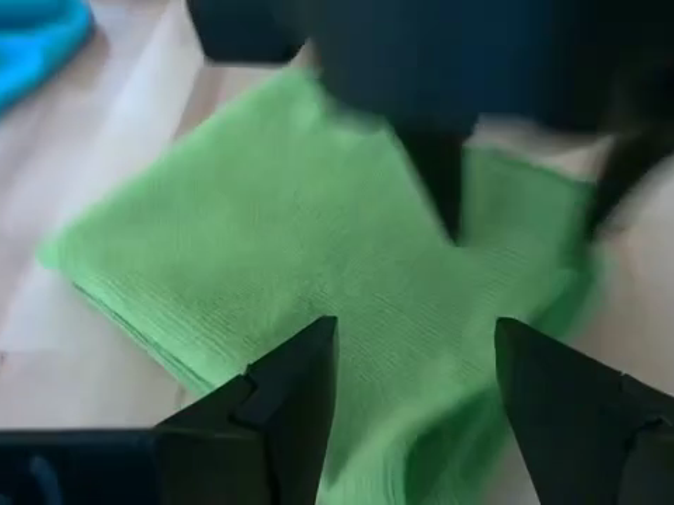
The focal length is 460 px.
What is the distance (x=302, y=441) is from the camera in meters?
0.075

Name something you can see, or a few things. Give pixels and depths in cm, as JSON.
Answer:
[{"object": "green towel", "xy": [483, 267], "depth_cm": 18.0}]

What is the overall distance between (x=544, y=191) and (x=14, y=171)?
271 mm

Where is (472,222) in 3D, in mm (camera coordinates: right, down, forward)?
(58, -13, 191)

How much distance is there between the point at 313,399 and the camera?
8.1cm

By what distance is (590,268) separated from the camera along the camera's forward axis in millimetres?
174

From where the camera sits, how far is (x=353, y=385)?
0.526 ft

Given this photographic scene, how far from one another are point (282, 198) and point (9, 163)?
0.531ft

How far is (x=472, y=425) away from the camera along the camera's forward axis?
144 millimetres

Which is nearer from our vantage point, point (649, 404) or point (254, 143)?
point (649, 404)

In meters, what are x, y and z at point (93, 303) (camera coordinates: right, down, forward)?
(-0.102, 0.022, 0.200)

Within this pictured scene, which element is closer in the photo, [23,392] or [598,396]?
[598,396]

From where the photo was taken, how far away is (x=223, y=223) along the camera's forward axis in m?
0.212

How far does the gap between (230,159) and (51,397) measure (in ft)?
0.414

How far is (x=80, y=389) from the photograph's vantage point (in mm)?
179

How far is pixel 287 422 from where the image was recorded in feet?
0.219

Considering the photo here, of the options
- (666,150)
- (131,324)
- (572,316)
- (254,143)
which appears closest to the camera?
(666,150)

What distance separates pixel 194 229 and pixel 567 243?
162 millimetres
